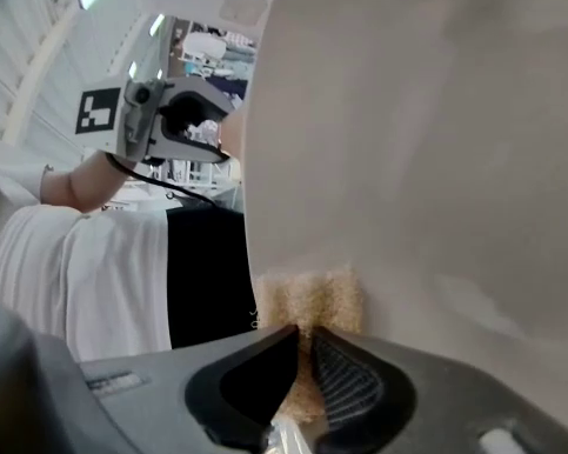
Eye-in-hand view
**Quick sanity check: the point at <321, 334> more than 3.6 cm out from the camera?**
Yes.

